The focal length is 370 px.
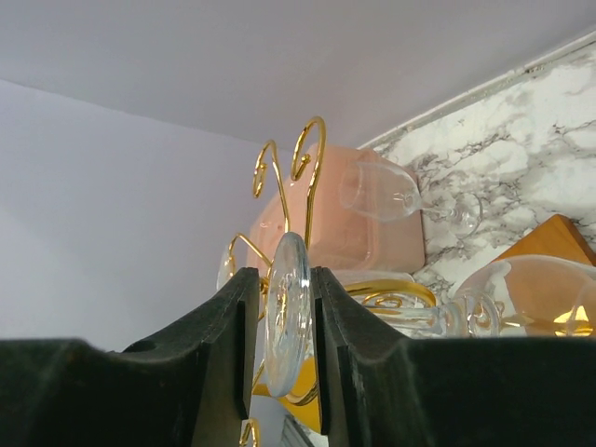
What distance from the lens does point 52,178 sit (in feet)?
2.826

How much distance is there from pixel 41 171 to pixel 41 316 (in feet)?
1.103

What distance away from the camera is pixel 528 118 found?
473 millimetres

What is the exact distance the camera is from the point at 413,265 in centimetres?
59.2

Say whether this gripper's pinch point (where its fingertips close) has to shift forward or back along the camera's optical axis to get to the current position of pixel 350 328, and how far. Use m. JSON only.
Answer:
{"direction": "back", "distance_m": 0.067}

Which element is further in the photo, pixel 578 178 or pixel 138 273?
pixel 138 273

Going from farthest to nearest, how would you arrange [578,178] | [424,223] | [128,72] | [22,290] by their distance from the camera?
[22,290], [128,72], [424,223], [578,178]

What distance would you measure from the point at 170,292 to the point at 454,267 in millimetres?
691

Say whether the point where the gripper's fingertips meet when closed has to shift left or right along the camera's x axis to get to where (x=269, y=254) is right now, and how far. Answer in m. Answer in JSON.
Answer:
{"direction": "left", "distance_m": 0.056}

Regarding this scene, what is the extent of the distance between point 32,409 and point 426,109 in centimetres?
73.6

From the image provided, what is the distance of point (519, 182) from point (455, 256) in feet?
0.454

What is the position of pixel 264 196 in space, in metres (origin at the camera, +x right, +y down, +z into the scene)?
(-0.102, -0.080, 1.031)

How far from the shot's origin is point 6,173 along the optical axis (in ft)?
2.724

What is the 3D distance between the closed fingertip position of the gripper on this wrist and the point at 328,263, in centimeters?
43.3

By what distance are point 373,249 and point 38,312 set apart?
0.779m

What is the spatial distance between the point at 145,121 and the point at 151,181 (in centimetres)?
15.7

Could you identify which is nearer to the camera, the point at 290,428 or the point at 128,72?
the point at 128,72

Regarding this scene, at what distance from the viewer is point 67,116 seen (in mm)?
883

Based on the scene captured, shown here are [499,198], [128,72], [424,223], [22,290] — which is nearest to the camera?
[499,198]

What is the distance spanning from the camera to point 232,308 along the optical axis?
0.096 meters

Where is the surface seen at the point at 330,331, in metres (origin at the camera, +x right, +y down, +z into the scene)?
(0.007, 0.024, 0.082)

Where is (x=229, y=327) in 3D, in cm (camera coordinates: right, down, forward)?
(-1.7, 2.4, 8.5)

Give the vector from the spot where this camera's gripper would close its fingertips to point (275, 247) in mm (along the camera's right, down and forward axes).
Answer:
(-43, 23, 568)

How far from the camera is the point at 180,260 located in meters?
0.945

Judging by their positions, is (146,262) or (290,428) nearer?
(146,262)

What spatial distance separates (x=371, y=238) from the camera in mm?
554

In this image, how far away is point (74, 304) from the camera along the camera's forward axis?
854 millimetres
